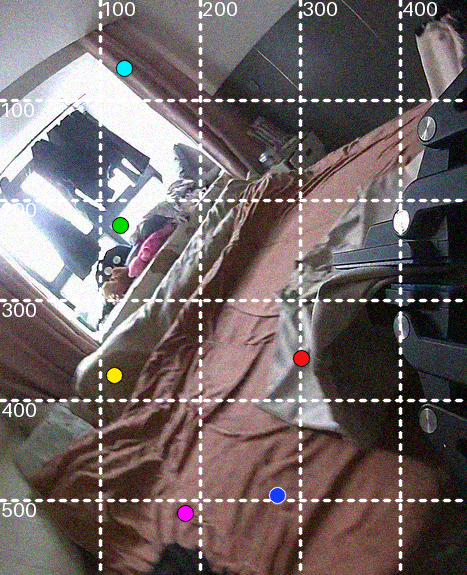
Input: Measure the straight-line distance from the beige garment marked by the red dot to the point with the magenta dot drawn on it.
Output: 41.5 centimeters
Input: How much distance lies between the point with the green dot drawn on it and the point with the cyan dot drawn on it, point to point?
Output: It's about 138.9 centimeters.
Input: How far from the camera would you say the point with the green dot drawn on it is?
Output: 260.7 centimeters from the camera.
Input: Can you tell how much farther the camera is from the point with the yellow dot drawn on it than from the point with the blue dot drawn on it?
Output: Depth difference is 75.8 centimeters.
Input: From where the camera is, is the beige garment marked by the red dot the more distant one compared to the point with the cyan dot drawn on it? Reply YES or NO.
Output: NO
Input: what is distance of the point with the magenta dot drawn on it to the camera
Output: Maybe 49.9 centimeters.
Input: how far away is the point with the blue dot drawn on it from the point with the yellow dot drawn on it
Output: Straight line: 93.7 centimeters.
